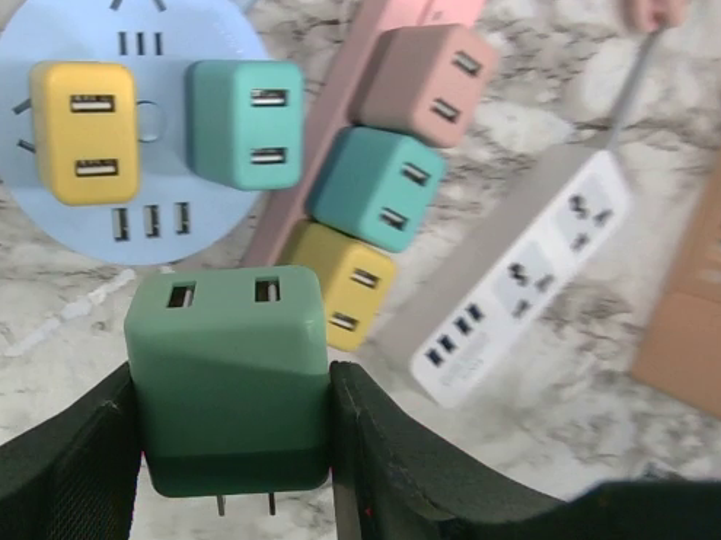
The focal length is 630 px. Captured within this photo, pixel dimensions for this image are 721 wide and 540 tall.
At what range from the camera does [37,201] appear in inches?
8.17

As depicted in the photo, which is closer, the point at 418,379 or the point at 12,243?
the point at 12,243

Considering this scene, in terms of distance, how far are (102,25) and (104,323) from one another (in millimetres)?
122

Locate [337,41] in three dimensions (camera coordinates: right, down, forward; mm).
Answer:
(-11, -101, 285)

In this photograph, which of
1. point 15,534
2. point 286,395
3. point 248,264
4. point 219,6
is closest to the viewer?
point 15,534

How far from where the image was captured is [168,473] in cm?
12.8

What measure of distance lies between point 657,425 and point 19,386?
463 mm

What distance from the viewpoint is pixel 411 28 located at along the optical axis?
9.74 inches

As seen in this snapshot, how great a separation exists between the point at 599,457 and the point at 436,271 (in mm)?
235

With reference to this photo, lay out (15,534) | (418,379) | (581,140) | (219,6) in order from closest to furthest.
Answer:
(15,534), (219,6), (418,379), (581,140)

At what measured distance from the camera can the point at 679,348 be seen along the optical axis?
45.2 cm

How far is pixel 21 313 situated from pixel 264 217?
0.11 meters

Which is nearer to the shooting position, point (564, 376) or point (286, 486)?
point (286, 486)

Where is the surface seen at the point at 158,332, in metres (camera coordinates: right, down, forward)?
(-0.039, 0.012, 0.116)

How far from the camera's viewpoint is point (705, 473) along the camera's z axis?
1.903 ft

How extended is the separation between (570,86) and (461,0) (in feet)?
0.37

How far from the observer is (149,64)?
8.55 inches

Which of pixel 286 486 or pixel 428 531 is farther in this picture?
pixel 286 486

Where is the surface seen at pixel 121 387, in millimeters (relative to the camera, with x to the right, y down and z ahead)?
(-45, 22, 114)

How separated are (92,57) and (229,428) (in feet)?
0.48

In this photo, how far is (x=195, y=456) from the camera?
127 millimetres

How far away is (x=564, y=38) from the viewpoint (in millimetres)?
357

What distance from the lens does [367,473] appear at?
0.305 feet
